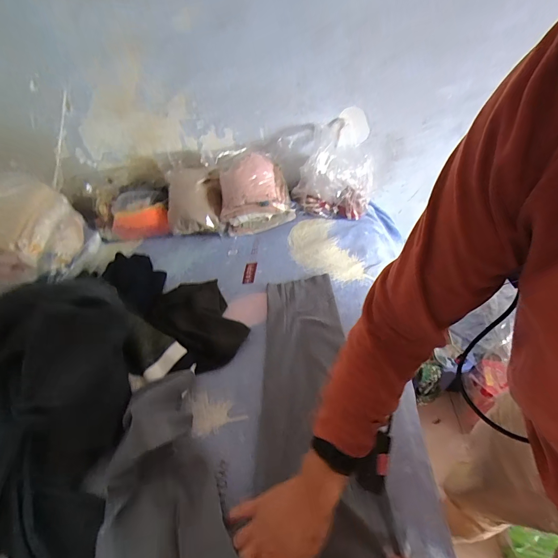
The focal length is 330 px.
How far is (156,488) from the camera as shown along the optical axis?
48.3cm

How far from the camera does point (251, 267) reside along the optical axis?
2.696ft

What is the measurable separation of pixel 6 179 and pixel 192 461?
32.92 inches

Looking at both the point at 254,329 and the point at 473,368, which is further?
the point at 473,368

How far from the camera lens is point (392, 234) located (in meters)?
0.96

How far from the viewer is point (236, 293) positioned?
75.9cm

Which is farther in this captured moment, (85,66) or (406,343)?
(85,66)

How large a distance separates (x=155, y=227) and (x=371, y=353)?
0.82 m

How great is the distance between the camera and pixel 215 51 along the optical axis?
2.344 feet

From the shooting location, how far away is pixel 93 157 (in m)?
1.00

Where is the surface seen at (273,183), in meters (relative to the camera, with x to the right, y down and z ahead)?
(-0.014, -0.253, 0.875)

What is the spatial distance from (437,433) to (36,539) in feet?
3.81

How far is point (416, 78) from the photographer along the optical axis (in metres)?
0.81

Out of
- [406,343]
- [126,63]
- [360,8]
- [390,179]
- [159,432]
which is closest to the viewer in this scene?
[406,343]

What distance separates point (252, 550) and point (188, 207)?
2.492 feet

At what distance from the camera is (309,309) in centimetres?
69.5

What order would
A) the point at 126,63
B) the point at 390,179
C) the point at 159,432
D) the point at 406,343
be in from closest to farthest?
the point at 406,343 → the point at 159,432 → the point at 126,63 → the point at 390,179

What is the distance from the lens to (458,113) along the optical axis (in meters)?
0.87

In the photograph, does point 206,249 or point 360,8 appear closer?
point 360,8

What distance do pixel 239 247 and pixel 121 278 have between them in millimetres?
306

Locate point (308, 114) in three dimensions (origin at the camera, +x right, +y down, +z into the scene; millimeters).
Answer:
(78, -439, 881)

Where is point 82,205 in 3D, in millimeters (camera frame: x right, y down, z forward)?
(-631, -237, 1063)

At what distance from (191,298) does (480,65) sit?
2.908 ft
